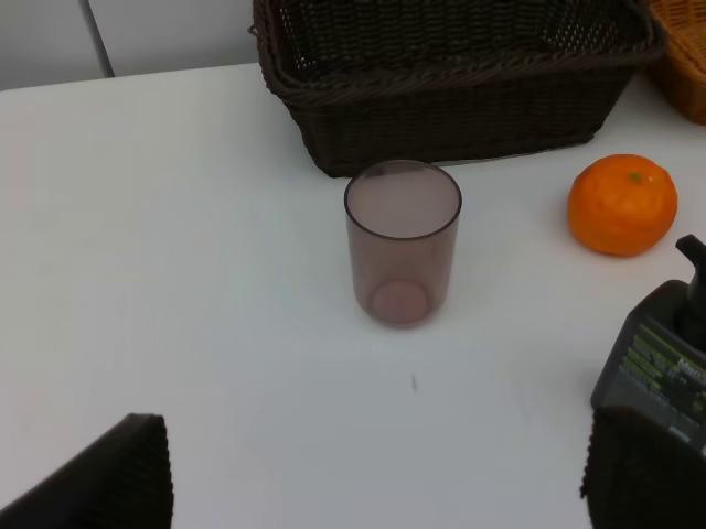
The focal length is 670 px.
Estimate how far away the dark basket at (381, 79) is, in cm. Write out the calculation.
Real span ~ 26.7 cm
Opposite edges: (269, 88), (622, 88)
Span in pixels = 622 - 269 = 353 px
Depth = focal length * real span / span in pixels = 670 * 26.7 / 353 = 50.7 cm
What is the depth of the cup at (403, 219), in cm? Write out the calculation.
Real span ~ 10.9 cm
Opposite edges: (403, 161), (403, 325)
Span in pixels = 325 - 161 = 164 px
Depth = focal length * real span / span in pixels = 670 * 10.9 / 164 = 44.5 cm
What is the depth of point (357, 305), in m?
0.471
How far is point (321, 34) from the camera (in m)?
0.633
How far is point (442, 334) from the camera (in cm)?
45.3
